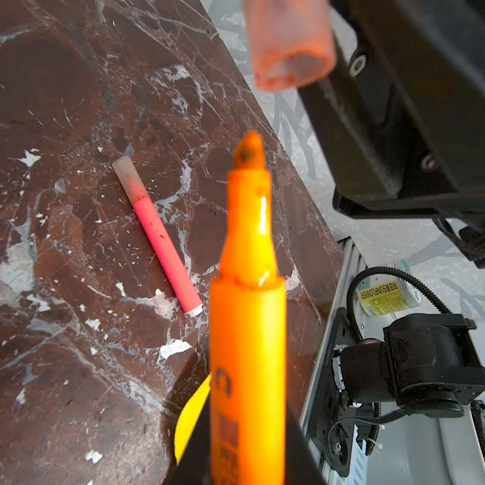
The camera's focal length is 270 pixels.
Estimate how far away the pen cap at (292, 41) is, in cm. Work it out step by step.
True size ≈ 1.5 cm
Edges: (249, 47), (332, 36)
Apparent size = sqrt((332 - 249)^2 + (47 - 36)^2) = 84 px
Depth = focal length * true size / apparent size = 270 * 1.5 / 84 = 4.8 cm
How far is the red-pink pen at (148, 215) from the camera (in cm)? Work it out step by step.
True size ≈ 13.3 cm
Edges: (120, 158), (197, 314)
Apparent size = sqrt((197 - 120)^2 + (314 - 158)^2) = 174 px
Depth = focal length * true size / apparent size = 270 * 13.3 / 174 = 20.6 cm
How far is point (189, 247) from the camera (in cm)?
25.6
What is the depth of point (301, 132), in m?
0.56
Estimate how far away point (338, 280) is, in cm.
48.0
